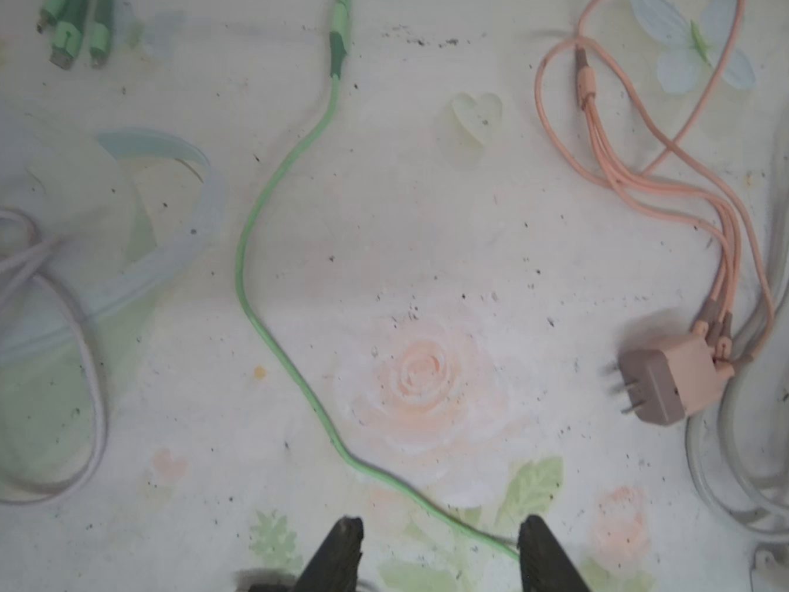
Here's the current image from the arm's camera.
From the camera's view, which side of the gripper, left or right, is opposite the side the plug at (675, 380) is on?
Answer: left
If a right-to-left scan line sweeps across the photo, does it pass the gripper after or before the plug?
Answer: after
